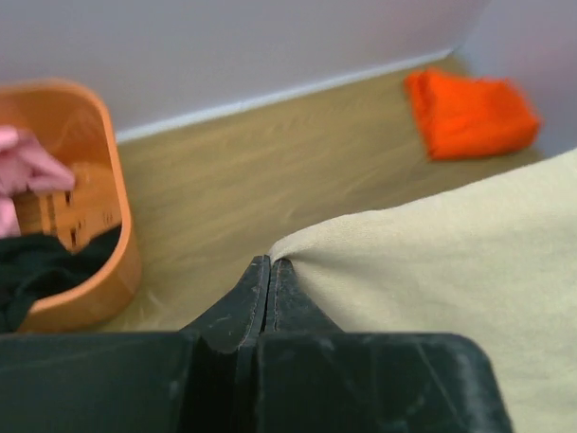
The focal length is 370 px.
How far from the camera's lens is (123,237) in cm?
36.6

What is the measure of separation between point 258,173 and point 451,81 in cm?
44.3

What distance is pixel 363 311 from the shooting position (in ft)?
0.557

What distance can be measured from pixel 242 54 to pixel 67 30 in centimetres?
25.2

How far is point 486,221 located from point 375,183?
0.490 meters

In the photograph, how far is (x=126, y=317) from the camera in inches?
19.17

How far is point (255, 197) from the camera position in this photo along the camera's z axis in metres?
0.607

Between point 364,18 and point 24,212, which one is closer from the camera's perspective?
point 24,212

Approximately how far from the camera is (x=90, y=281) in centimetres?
34.2

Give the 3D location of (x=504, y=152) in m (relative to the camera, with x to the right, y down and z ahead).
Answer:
(0.424, -0.126, 0.724)

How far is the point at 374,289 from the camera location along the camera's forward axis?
0.558 feet

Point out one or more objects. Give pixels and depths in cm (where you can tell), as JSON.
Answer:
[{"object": "folded orange-red t-shirt", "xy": [469, 111], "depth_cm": 72.8}, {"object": "orange plastic basket", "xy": [110, 194]}]

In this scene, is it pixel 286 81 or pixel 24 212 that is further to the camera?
pixel 286 81

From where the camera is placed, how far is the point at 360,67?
78.1 centimetres

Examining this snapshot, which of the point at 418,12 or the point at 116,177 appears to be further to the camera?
the point at 418,12

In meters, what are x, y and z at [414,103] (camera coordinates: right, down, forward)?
(0.258, -0.231, 0.760)

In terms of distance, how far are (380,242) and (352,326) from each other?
4.1 centimetres

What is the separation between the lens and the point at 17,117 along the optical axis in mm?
464
